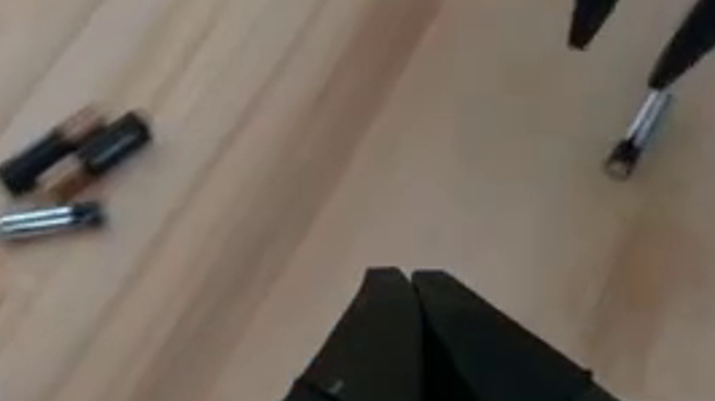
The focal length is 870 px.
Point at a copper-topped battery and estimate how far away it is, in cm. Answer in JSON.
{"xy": [17, 173], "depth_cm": 34.9}
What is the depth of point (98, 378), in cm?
31.5
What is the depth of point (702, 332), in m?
0.307
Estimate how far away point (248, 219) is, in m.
0.344
